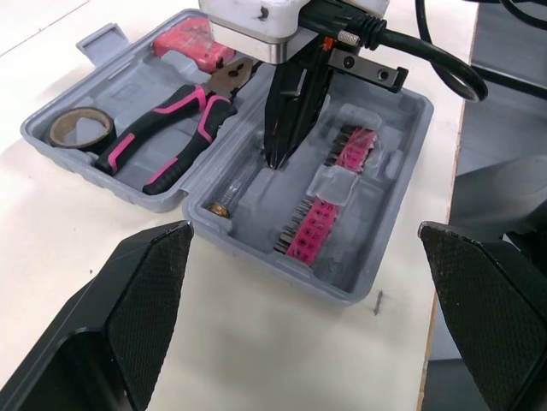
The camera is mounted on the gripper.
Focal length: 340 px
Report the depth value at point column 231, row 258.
8.1in
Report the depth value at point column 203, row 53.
11.3in
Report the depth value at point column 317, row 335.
7.4in
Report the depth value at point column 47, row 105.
9.2in
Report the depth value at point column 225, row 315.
7.4in
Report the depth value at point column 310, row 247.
7.8in
